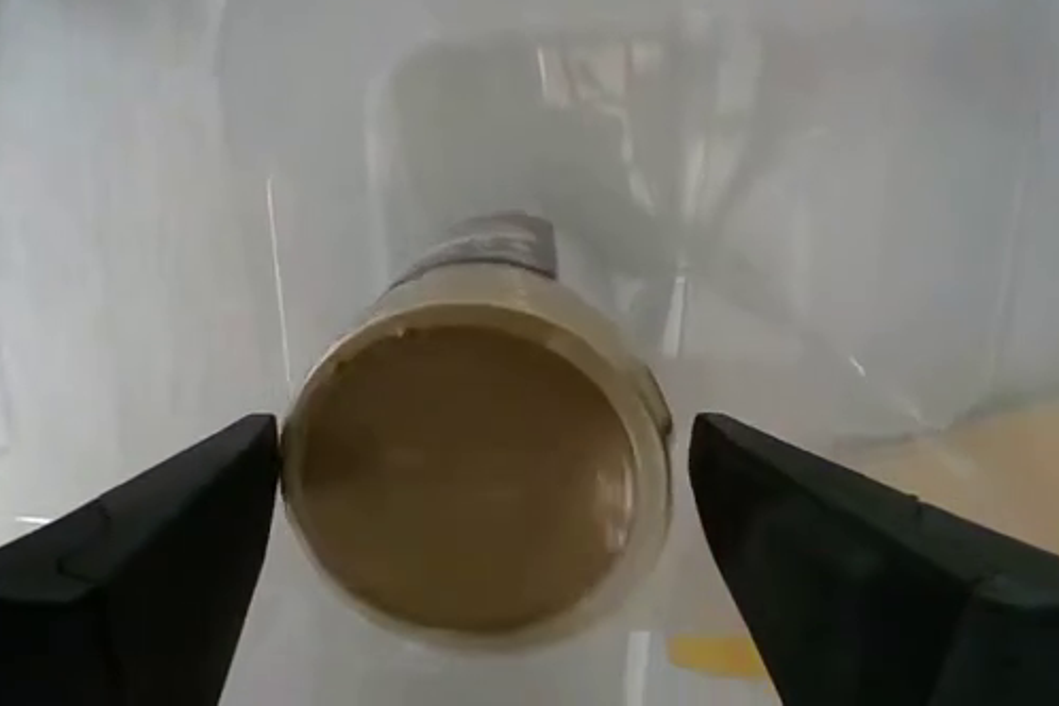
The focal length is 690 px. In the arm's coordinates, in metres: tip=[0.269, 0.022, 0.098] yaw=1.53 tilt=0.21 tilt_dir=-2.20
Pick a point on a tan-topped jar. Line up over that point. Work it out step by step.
Tan-topped jar: at (477, 481)
Where the gripper would land: (492, 448)
Offset right in the image ≈ -0.002 m
Offset up in the image ≈ -0.002 m
Image right, in the arm's axes = (cos(yaw), sin(yaw)) = (cos(1.53), sin(1.53)) = (0.041, 0.999)
Image up, in the arm's axes = (-sin(yaw), cos(yaw)) = (-0.999, 0.041)
Move = offset right * image right + offset up * image up = -0.002 * (0.041, 0.999) + (-0.002) * (-0.999, 0.041) = (0.002, -0.002) m
New position = tip + move = (0.269, 0.022) + (0.002, -0.002) = (0.271, 0.020) m
Distance to move = sqrt(0.002^2 + (-0.002)^2) = 0.003 m
Already lined up (within 0.02 m)? 0.003 < 0.02, so yes
